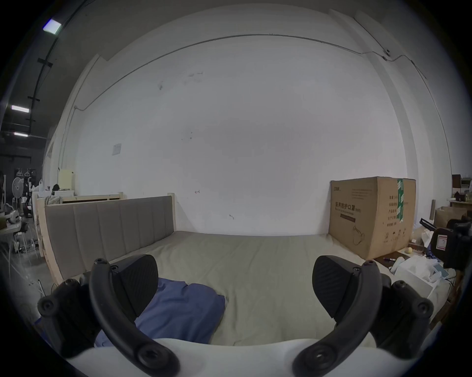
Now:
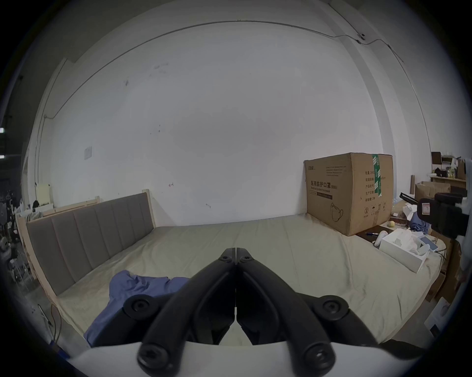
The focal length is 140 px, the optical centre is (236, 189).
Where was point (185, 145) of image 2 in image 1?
[215, 155]
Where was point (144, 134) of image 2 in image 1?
[175, 139]
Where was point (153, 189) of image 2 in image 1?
[178, 193]
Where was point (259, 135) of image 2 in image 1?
[288, 152]
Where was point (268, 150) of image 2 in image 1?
[296, 168]
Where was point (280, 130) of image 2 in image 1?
[309, 148]
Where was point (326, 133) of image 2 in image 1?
[353, 154]
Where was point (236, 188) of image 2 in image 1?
[261, 203]
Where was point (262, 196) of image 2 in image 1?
[286, 213]
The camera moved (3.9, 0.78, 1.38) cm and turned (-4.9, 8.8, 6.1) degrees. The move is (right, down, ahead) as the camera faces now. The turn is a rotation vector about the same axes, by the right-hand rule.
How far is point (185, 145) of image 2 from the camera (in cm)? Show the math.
Same point in image 1: (215, 155)
Lens distortion: small
Without the rotation = (215, 155) rotated by (4.9, -8.8, -6.1) degrees = (187, 144)
Shift in x = 187 - 185 = 2 px, too small to triangulate
Depth: about 117.5 cm
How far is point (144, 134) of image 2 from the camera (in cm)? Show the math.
Same point in image 1: (175, 139)
Lens distortion: too large to triangulate
Depth: about 115.3 cm
